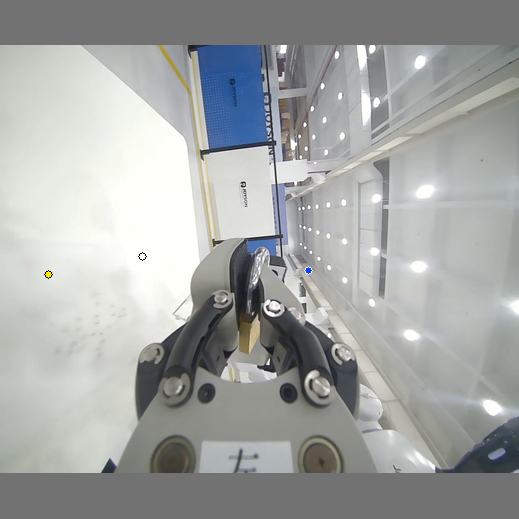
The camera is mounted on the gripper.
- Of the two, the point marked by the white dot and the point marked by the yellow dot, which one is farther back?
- The point marked by the white dot
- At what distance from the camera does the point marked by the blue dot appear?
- Around 912 cm
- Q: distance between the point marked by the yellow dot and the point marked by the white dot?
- Around 18 cm
